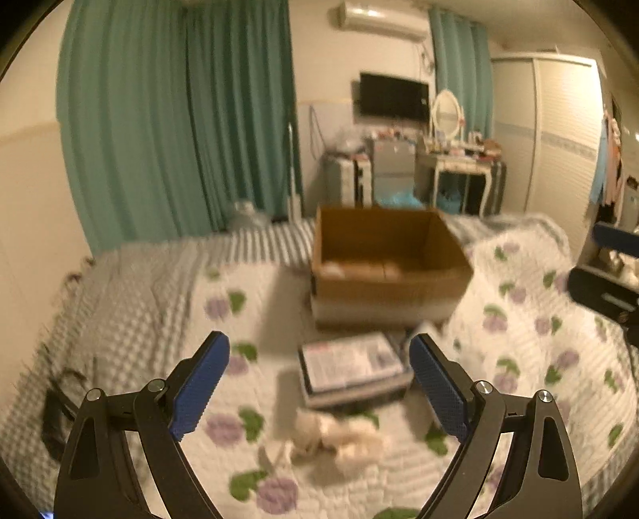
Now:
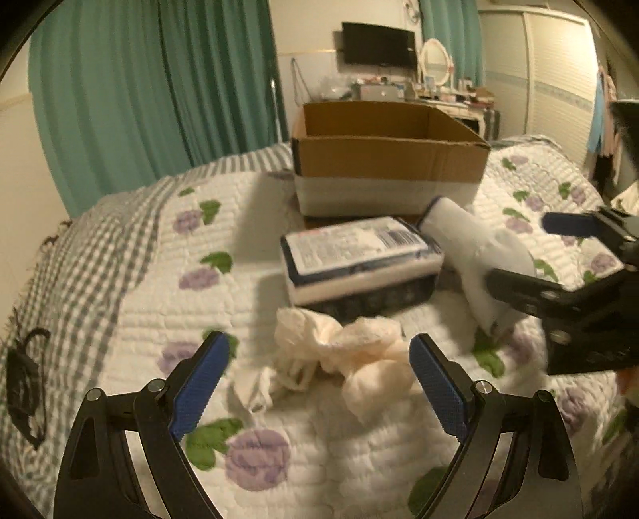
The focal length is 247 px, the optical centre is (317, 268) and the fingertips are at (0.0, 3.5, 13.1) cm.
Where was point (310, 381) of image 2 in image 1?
[315, 451]
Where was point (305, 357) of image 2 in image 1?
[313, 438]
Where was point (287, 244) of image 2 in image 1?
[303, 358]
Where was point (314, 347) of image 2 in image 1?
[319, 434]
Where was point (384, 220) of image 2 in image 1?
[376, 340]
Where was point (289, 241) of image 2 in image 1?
[305, 356]
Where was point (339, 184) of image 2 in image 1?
[345, 306]
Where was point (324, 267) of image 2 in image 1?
[329, 383]
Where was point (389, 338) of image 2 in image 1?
[364, 434]
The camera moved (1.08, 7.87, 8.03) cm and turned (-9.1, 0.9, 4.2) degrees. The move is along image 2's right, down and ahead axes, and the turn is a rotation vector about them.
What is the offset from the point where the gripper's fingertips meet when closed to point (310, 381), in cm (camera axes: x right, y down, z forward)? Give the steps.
Same point in image 1: (315, 451)
Lens distortion: too large to triangulate
Estimated depth ~ 15.4 cm
Right of the camera ~ -0.4 cm
Down from the camera ~ 7.6 cm
From the fingertips = (right, down, depth) - fingertips = (-0.4, 7.6, 15.4) - (0.0, 3.5, 13.1) = (-0.4, 4.1, 2.3) cm
Between the fingers? no
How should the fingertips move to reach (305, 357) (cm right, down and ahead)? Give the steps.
Same point in image 1: (313, 438)
Lens distortion: too large to triangulate
Estimated depth ~ 14.3 cm
Right of the camera ~ -0.7 cm
Down from the camera ~ 5.4 cm
From the fingertips = (right, down, depth) - fingertips = (-0.7, 5.4, 14.3) - (0.0, 3.5, 13.1) = (-0.7, 1.9, 1.2) cm
Between the fingers? no
